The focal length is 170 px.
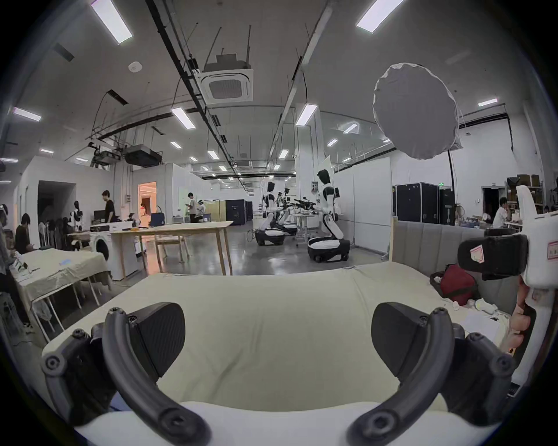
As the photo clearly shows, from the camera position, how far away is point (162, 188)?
5.750 m

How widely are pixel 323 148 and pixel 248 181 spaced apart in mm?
4024

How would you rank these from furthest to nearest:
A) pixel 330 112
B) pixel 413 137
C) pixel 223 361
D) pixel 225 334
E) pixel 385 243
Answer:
pixel 330 112, pixel 385 243, pixel 413 137, pixel 225 334, pixel 223 361

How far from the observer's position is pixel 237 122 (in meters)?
6.450

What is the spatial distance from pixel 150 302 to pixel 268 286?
0.706 metres

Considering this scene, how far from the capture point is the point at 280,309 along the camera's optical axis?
27.61 inches

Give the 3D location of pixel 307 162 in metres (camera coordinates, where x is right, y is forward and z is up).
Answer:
(1.052, 5.890, 2.303)

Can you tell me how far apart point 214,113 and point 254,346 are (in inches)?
296.32

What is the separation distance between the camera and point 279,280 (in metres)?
1.030

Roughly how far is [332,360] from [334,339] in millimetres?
99

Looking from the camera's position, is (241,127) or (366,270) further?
(241,127)

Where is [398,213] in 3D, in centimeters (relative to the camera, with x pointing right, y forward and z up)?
(327.3, 377.0, 26.9)

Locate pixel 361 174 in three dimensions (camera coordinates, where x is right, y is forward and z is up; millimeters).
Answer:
(1672, 2991, 993)

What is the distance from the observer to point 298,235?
4.921 m

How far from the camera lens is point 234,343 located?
471 mm

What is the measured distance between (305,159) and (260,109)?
2804 mm

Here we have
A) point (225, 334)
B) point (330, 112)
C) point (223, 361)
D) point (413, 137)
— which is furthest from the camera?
point (330, 112)

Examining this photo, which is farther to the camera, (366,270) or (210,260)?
(210,260)

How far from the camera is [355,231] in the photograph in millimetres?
3322

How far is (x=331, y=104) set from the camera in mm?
5121

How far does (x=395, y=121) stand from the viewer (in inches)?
40.90

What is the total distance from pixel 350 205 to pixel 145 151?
23.113ft

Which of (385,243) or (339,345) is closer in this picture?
(339,345)
